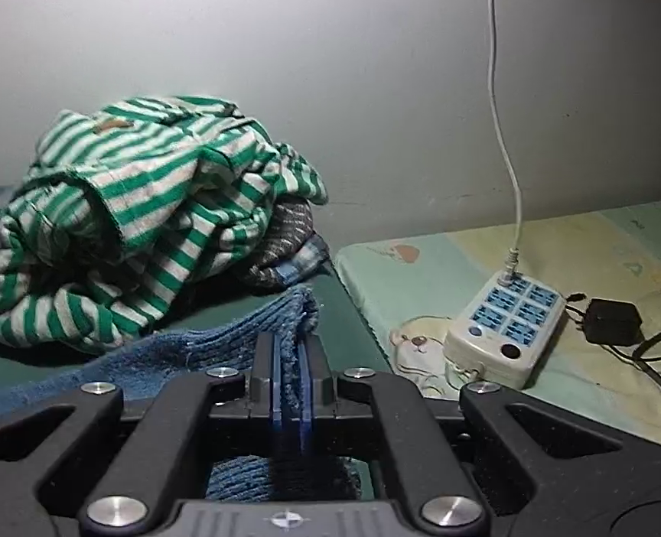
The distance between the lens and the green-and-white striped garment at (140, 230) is 362 mm.
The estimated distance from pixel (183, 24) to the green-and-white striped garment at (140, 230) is 285 mm.
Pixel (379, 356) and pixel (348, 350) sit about 23 mm from each other.
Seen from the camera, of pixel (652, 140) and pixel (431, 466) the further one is pixel (652, 140).
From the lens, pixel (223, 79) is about 585 mm away.
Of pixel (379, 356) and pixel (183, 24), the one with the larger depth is pixel (183, 24).
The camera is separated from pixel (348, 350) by 410 mm.
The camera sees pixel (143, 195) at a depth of 367 mm.
